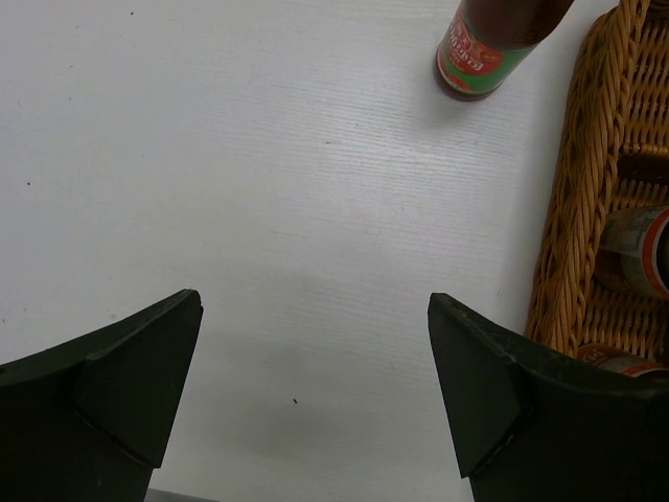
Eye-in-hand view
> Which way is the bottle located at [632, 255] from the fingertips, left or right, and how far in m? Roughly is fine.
right by 0.19
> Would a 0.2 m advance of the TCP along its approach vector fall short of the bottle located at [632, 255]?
no
